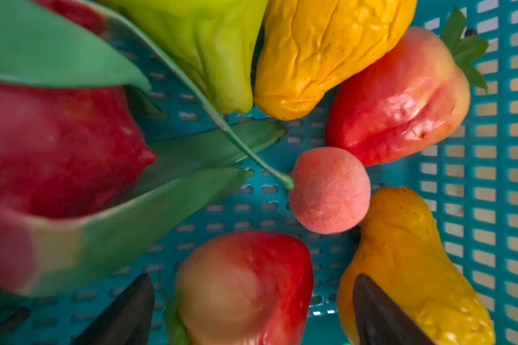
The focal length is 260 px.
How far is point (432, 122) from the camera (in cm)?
12.2
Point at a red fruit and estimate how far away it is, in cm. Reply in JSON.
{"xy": [244, 286], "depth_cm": 9.5}
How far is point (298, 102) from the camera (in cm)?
12.0
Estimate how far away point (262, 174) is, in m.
0.142
